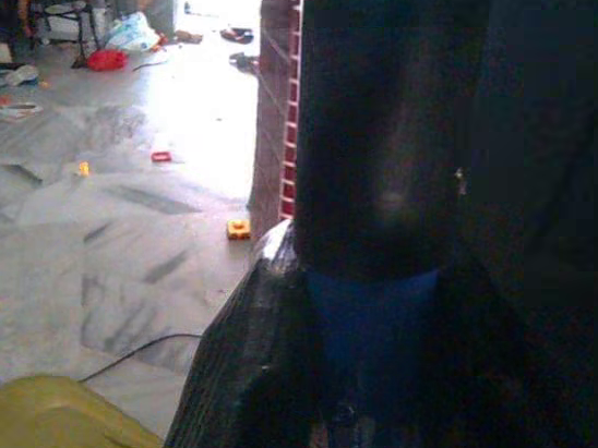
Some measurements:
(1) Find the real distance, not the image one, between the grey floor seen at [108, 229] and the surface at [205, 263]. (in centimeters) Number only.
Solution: 25.4
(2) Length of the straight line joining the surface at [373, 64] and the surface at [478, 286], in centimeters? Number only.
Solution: 3.4
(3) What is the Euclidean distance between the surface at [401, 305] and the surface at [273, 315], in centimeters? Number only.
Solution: 1.8
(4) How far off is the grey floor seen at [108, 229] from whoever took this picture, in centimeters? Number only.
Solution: 102.7
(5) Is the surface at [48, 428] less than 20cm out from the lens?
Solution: no
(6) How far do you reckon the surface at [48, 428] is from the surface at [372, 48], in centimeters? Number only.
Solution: 47.4
